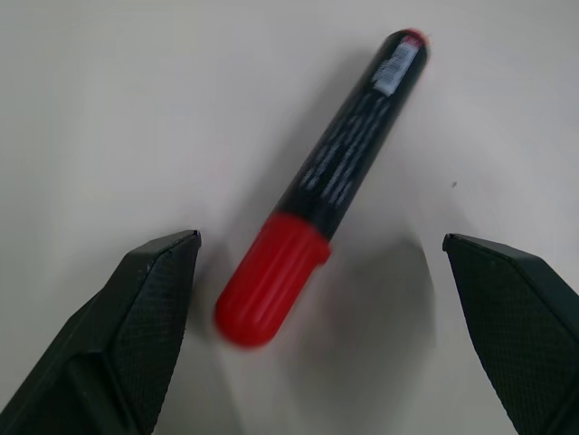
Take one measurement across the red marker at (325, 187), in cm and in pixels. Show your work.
Real size ≈ 1.7 cm
Edges: (300, 170), (349, 203)
Size in the image = sqrt((349 - 300)^2 + (203 - 170)^2) = 59 px
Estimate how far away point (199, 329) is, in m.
0.09
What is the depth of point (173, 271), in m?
0.08
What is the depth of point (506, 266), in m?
0.07
